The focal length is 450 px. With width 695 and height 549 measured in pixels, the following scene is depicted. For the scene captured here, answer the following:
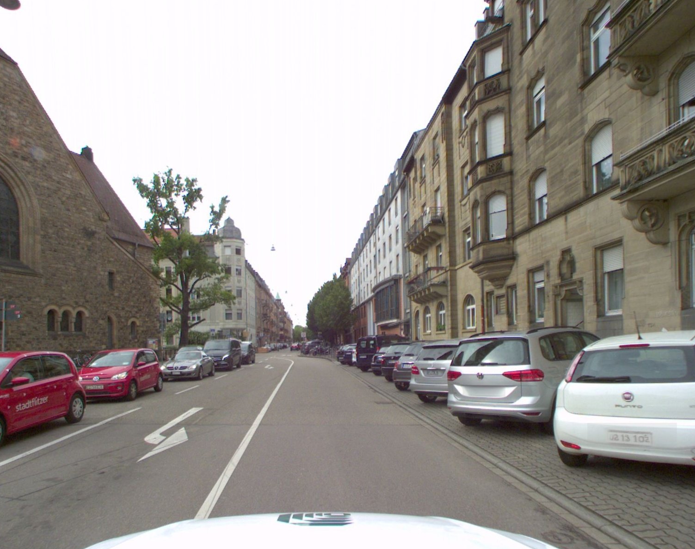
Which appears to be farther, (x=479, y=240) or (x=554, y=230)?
(x=479, y=240)

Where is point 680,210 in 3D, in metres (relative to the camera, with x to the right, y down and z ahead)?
(7.86, -1.40, 11.79)

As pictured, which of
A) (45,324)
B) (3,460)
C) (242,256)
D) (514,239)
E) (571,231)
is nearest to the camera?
(3,460)

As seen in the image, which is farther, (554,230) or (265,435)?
(554,230)

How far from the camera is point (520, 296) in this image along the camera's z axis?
64.2 ft

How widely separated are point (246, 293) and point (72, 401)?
68.7m

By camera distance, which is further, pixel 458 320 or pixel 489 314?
pixel 458 320

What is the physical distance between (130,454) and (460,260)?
76.9 ft

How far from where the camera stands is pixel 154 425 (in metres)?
7.94

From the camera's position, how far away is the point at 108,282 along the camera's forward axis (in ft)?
110

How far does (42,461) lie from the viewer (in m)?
5.33

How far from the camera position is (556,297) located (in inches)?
669

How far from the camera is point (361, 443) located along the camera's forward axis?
6.75 metres

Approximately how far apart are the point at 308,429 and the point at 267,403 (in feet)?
11.8

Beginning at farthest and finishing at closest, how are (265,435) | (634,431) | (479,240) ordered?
(479,240), (265,435), (634,431)

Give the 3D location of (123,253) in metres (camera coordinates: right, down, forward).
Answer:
(-17.81, -1.68, 34.67)

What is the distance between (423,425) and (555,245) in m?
11.3

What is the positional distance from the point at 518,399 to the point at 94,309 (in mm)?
30972

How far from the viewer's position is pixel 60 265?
92.9ft

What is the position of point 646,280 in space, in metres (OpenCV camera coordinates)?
(7.80, 0.24, 12.69)

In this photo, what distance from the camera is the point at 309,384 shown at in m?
16.8

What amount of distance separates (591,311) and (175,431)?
1307 cm

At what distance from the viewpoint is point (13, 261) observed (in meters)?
26.0
